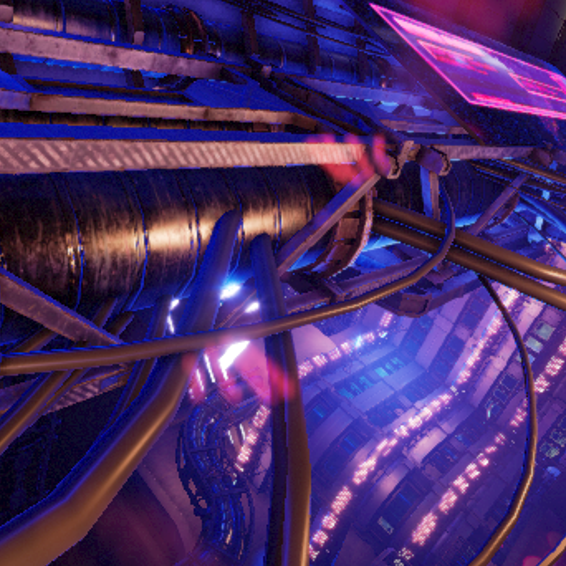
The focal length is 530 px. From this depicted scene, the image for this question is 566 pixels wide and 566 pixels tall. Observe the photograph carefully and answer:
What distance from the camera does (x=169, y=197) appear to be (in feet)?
13.4

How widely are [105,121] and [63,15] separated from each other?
1.85 meters

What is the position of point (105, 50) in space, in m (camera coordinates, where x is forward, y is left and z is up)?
(4.90, 1.66, 2.19)

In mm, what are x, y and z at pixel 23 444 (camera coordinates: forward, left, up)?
(27108, 12682, -7828)

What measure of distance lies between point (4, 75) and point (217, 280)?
2.02 m

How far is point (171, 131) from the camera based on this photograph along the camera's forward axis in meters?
3.41

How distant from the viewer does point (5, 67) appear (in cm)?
533

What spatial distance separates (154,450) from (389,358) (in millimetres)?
19740

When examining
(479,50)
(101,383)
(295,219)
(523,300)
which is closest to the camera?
(101,383)

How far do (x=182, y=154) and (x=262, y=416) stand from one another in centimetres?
3546

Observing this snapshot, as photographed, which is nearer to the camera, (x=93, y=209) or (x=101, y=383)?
(x=93, y=209)

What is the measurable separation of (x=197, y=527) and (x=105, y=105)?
37068 mm

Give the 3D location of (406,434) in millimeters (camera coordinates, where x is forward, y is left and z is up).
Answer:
(35798, -8298, -9985)

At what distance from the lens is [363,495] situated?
111 feet

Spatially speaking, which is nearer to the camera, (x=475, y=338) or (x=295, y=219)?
(x=295, y=219)

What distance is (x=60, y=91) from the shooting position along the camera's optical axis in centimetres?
372

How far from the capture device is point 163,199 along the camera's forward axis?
4.04 m

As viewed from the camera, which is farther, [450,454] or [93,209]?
[450,454]

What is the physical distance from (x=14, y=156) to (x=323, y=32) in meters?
8.69

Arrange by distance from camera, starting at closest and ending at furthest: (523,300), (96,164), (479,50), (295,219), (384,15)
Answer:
(96,164) → (295,219) → (384,15) → (479,50) → (523,300)

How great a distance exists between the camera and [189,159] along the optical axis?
3.46 m

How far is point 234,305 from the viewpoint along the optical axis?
14.9 ft

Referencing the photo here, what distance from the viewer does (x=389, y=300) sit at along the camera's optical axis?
27.9 feet
